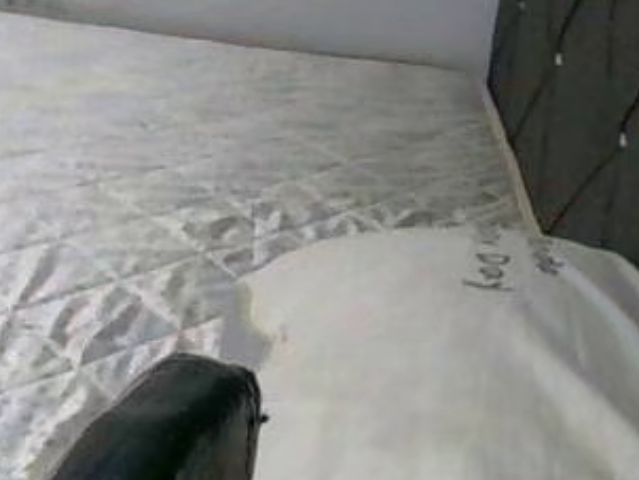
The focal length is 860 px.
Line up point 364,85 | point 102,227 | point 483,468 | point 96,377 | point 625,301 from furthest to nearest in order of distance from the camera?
point 364,85
point 102,227
point 96,377
point 625,301
point 483,468

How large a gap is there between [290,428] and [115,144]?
0.689 metres

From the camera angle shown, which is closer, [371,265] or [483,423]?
[483,423]

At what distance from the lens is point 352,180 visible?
1.043 m

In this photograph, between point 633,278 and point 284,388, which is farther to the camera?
point 633,278

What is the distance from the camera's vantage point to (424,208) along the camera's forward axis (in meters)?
0.998

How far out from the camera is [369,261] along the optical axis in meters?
0.605

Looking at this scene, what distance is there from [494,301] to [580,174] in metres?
0.376

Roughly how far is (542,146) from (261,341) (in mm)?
567

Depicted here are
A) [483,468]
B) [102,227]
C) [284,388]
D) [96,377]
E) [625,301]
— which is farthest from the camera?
[102,227]

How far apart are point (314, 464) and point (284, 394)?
0.223 ft

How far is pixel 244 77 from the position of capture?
51.75 inches

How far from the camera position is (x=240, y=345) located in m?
0.593

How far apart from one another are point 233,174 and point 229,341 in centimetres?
43.4

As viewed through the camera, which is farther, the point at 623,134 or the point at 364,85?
the point at 364,85

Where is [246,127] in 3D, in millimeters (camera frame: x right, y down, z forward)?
(-91, -142, 1152)

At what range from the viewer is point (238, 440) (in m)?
0.097

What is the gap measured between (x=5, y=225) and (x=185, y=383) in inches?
33.52

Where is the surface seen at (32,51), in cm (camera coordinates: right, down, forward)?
(-40.2, -26.3, 132.1)

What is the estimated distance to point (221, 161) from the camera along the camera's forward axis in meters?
1.057

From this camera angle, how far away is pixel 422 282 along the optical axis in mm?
549

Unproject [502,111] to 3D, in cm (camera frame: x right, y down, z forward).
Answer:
(26.6, -18.6, 125.0)

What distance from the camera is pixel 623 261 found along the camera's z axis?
0.658 metres
